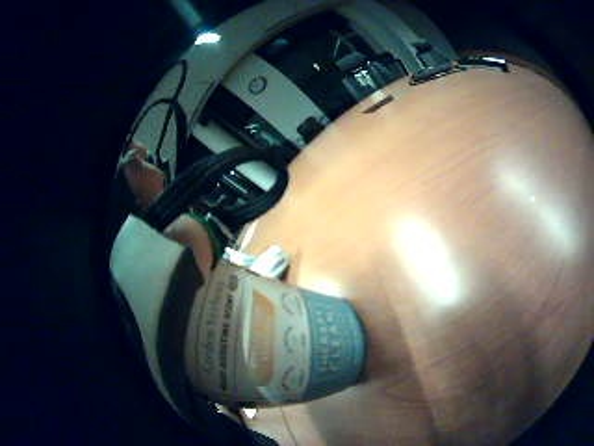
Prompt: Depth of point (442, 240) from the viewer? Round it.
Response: Point (442, 240) sits about 8 cm away.

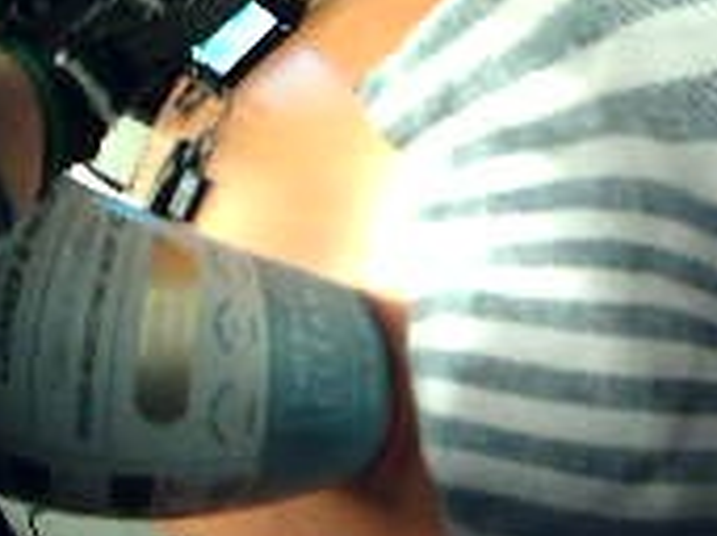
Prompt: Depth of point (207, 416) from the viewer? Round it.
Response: Point (207, 416) sits about 5 cm away.

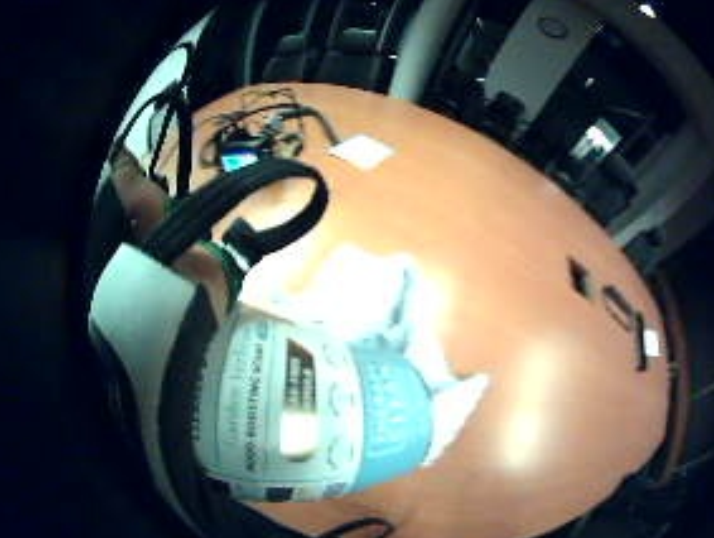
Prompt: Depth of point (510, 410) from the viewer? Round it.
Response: Point (510, 410) sits about 14 cm away.

